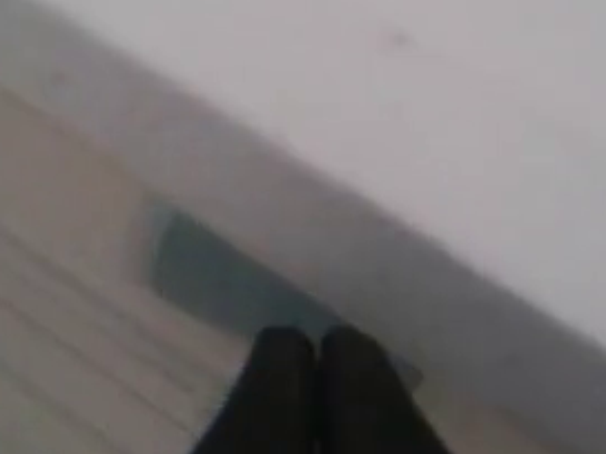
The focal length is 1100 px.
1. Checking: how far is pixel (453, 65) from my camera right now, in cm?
Depth: 10.7 centimetres.
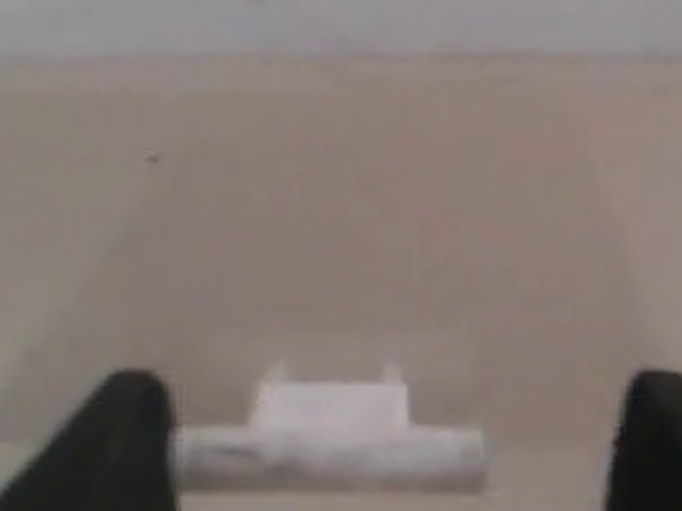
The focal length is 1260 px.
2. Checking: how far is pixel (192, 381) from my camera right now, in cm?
Depth: 14.4 centimetres.
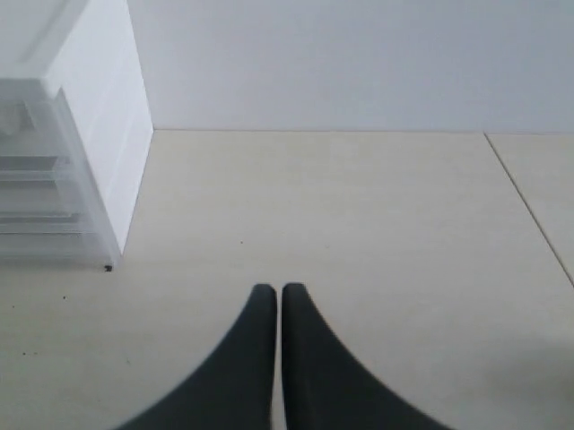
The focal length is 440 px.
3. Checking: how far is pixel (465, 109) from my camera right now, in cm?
Depth: 65.9 centimetres.
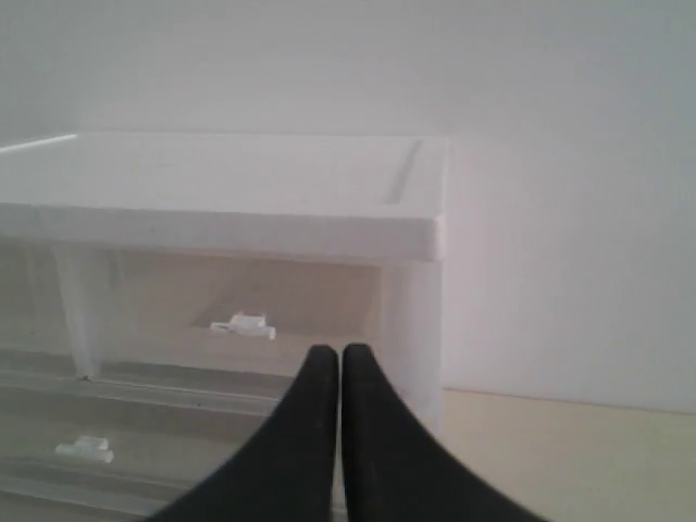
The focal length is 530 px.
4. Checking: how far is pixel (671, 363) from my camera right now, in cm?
Depth: 46.7 centimetres.
